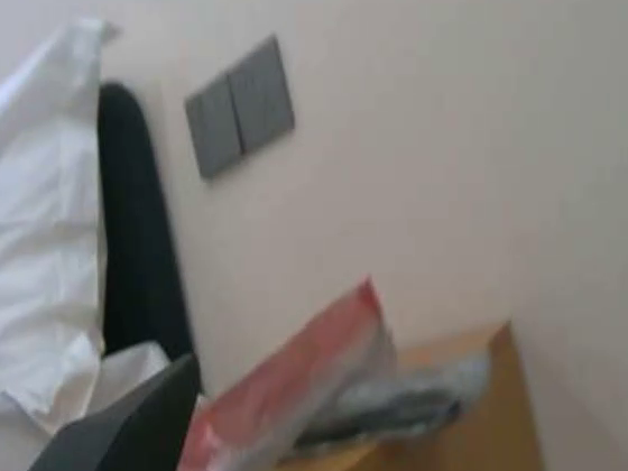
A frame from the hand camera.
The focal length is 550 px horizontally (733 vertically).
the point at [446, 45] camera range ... 23.7 inches
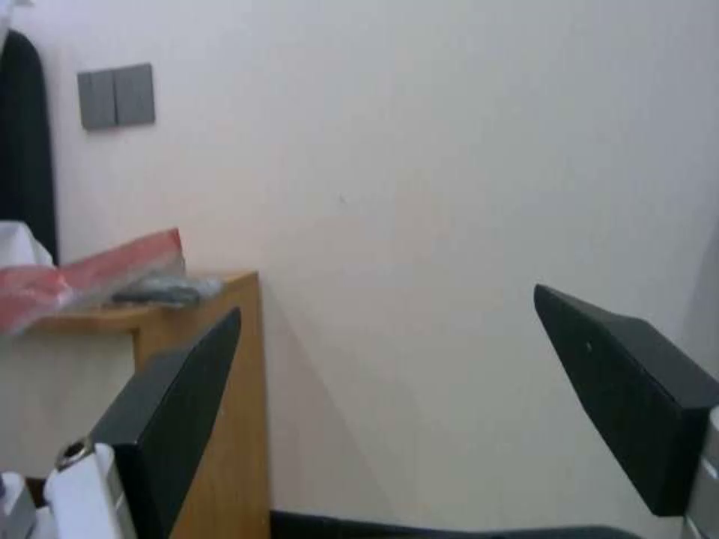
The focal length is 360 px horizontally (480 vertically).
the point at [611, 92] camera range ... 24.5 inches
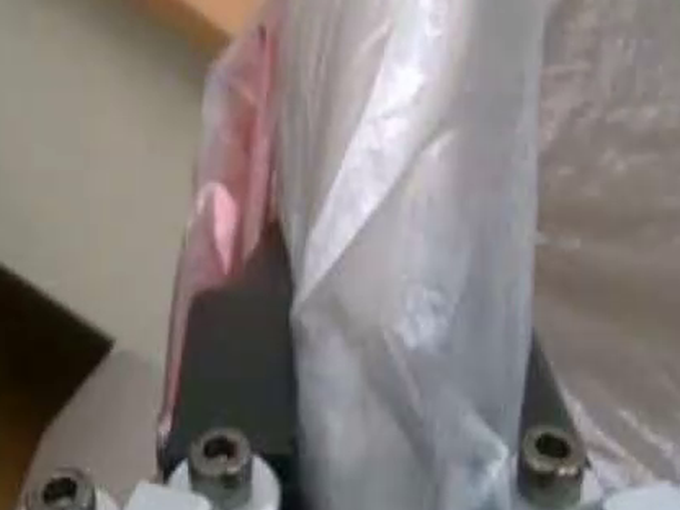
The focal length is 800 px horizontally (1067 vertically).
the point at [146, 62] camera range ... 16.4 inches
